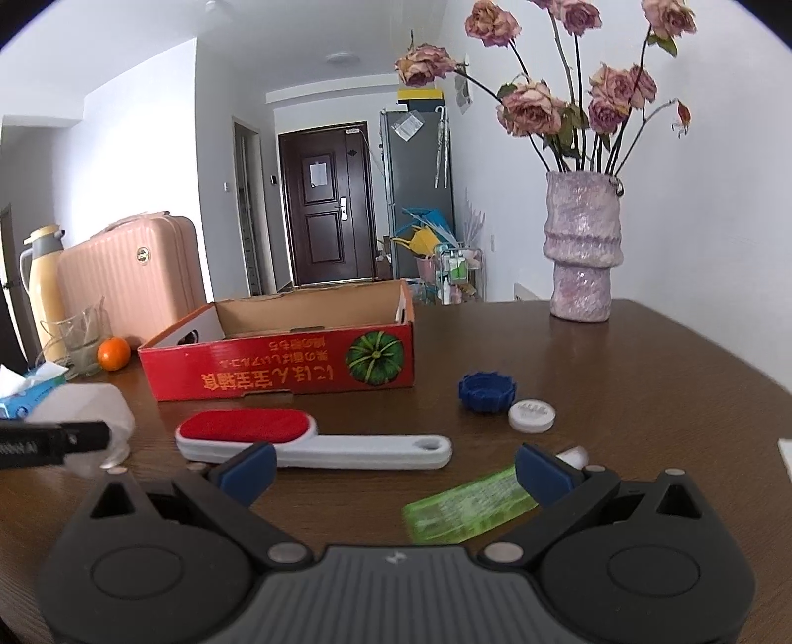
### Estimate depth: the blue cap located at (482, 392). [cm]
32.6cm

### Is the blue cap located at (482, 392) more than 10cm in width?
no

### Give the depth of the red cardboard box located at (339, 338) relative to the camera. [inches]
14.0in

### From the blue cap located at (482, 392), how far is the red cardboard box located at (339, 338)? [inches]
5.7in

